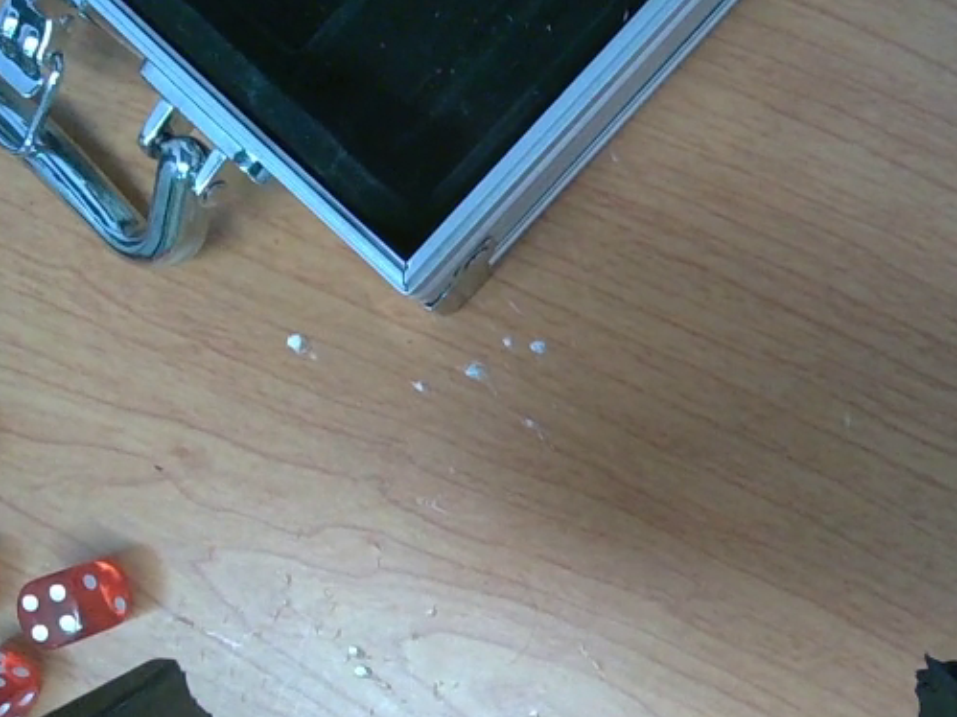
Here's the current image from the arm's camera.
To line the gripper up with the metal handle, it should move 8 cm to the left and 4 cm up.
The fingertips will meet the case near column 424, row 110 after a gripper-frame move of 3 cm to the left, 7 cm up and 10 cm forward.
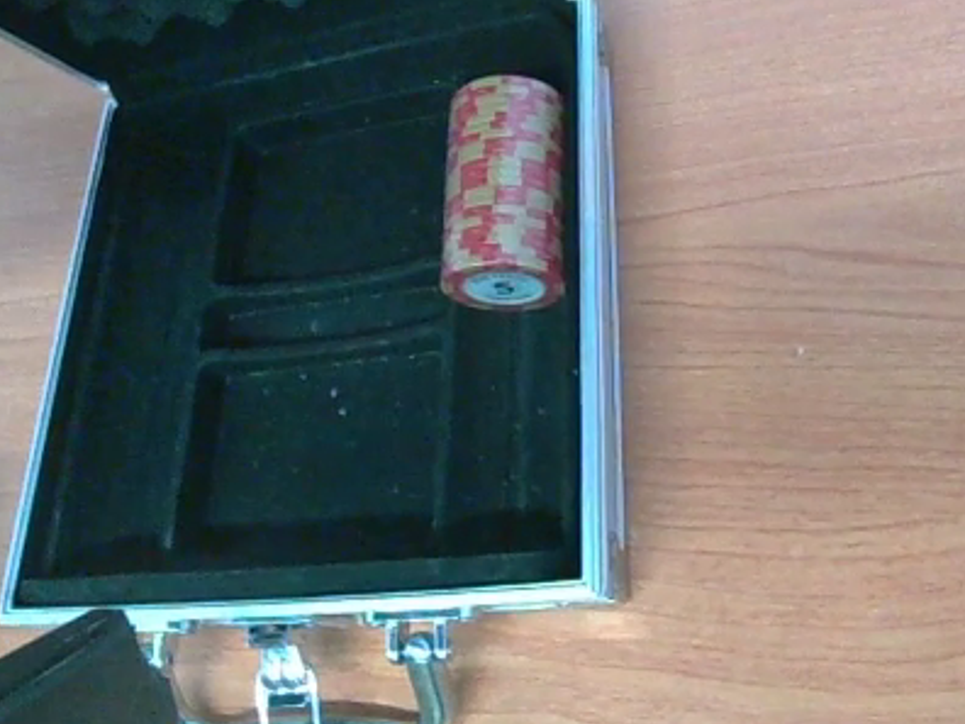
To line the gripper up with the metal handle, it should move 9 cm to the left and 16 cm down.
